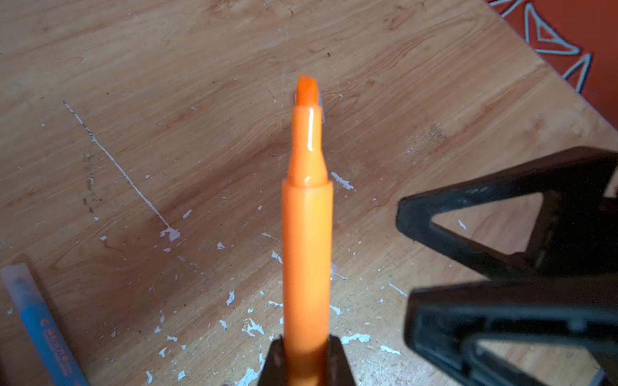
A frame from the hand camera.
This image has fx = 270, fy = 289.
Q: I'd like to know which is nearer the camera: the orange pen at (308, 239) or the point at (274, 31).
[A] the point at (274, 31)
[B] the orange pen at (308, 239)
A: [B]
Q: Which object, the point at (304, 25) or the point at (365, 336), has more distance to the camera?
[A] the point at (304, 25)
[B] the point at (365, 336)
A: [A]
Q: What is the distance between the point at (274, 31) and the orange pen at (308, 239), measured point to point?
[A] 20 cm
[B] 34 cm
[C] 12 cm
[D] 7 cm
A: [B]
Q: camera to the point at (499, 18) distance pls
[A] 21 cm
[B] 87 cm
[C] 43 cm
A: [C]
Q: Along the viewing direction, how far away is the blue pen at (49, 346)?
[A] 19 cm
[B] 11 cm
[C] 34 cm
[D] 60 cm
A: [A]
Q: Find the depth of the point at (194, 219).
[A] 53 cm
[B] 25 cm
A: [B]
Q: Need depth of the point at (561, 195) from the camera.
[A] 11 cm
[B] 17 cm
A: [A]
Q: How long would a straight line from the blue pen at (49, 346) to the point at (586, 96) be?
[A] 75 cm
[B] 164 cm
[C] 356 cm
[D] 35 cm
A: [A]
